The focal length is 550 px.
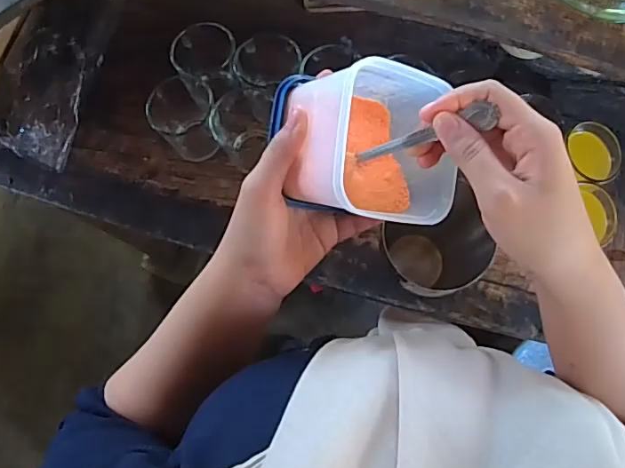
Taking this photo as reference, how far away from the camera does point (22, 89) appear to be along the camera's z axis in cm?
50.6

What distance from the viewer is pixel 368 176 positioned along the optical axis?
0.34m

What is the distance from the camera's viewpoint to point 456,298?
491 mm

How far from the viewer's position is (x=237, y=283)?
1.118 ft

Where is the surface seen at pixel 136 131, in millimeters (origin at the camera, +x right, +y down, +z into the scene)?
(-182, -105, 539)

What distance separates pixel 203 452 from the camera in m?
0.25

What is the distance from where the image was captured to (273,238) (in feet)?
1.09

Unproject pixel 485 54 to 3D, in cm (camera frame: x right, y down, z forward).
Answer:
(19.1, -19.3, 55.3)

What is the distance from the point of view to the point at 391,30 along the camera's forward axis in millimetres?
570

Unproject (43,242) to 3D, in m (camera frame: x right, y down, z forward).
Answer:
(-0.745, 0.034, 1.388)

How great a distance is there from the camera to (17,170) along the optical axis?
0.53 m

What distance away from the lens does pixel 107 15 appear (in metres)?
0.55
